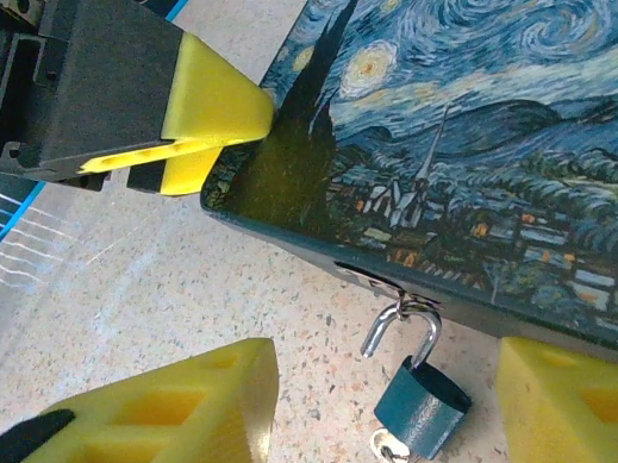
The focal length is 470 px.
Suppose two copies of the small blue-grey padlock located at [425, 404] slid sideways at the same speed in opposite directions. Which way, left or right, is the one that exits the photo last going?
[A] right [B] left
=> [B] left
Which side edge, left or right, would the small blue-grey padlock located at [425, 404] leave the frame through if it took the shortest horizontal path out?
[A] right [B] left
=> [A] right
